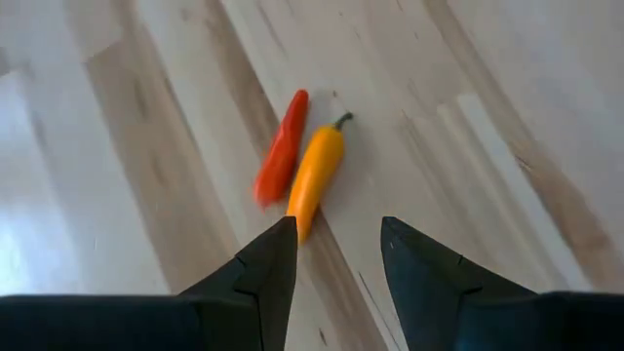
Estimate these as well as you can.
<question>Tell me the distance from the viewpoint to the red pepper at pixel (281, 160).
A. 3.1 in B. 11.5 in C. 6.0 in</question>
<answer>C.</answer>
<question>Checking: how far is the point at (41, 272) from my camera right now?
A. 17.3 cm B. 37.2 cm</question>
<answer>A.</answer>
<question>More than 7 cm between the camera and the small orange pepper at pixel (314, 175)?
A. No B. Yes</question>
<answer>B.</answer>
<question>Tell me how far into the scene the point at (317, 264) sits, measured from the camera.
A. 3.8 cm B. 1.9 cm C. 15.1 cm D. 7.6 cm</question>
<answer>C.</answer>
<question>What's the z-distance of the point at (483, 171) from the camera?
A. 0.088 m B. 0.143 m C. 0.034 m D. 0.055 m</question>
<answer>B.</answer>
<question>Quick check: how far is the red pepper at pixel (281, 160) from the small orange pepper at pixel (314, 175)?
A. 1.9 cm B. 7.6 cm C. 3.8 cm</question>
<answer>A.</answer>
